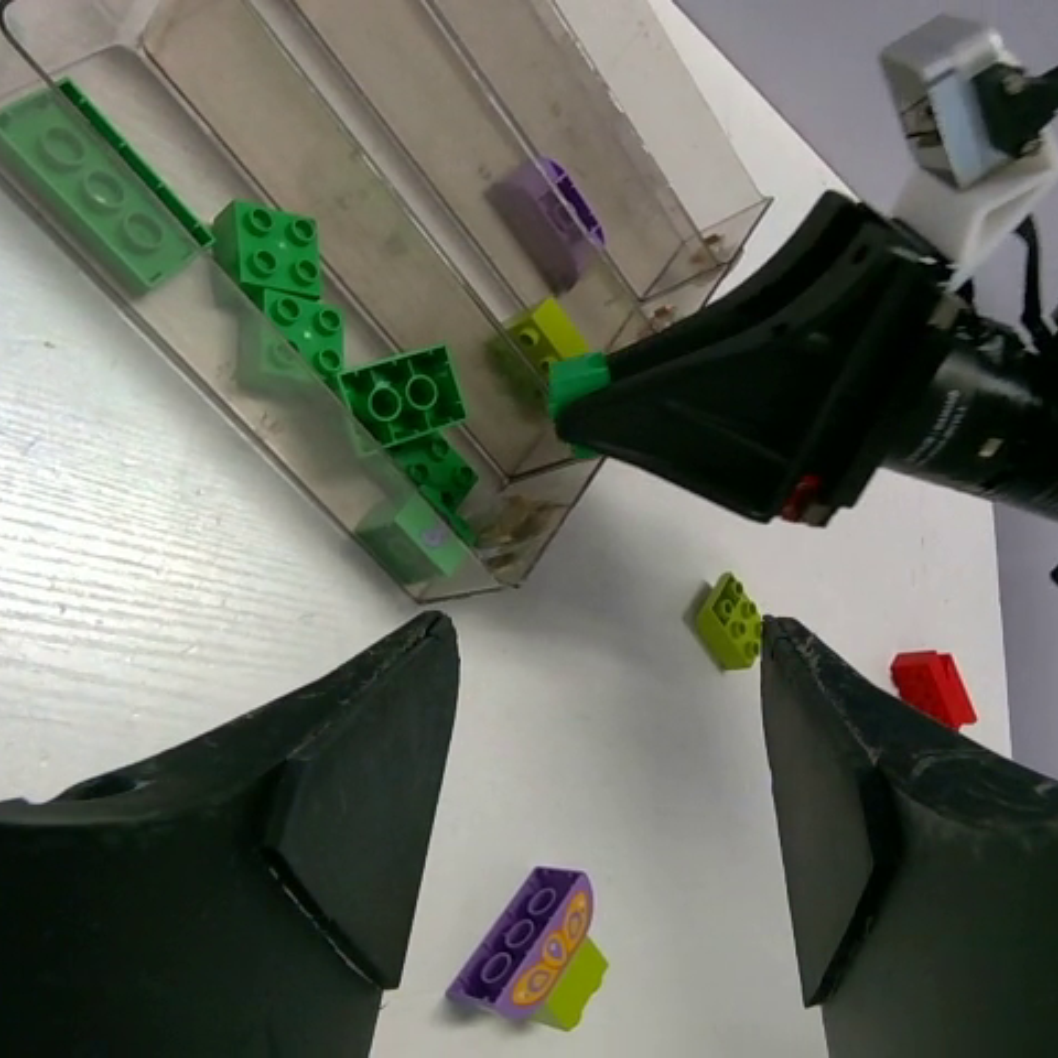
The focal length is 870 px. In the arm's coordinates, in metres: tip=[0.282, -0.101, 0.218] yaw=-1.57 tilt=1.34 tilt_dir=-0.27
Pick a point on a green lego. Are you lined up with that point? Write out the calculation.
Green lego: at (730, 622)
Spot straight below the gripper: (147, 722)
Error right in the image ≈ 0.285 m
Error up in the image ≈ 0.081 m
Image right, in the arm's axes = (cos(yaw), sin(yaw)) = (cos(-1.57), sin(-1.57)) = (0.001, -1.000)
Image up, in the arm's axes = (-sin(yaw), cos(yaw)) = (1.000, 0.001)
Move = error right × image right + error up × image up = 0.285 × (0.001, -1.000) + 0.081 × (1.000, 0.001) = (0.081, -0.285) m
New position = tip + move = (0.282, -0.101) + (0.081, -0.285) = (0.363, -0.386) m
Distance to move = √(0.081² + (-0.285)²) = 0.296 m
Lined up (within 0.02 m)? 0.296 ≥ 0.02, so no
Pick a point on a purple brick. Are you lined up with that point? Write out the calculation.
Purple brick: at (505, 979)
Spot straight below the gripper: (147, 722)
Error right in the image ≈ 0.138 m
Error up in the image ≈ -0.087 m
Image right, in the arm's axes = (cos(yaw), sin(yaw)) = (cos(-1.57), sin(-1.57)) = (0.001, -1.000)
Image up, in the arm's axes = (-sin(yaw), cos(yaw)) = (1.000, 0.001)
Move = error right × image right + error up × image up = 0.138 × (0.001, -1.000) + (-0.087) × (1.000, 0.001) = (-0.087, -0.138) m
New position = tip + move = (0.282, -0.101) + (-0.087, -0.138) = (0.195, -0.239) m
Distance to move = √((-0.087)² + (-0.138)²) = 0.163 m
Lined up (within 0.02 m)? 0.163 ≥ 0.02, so no
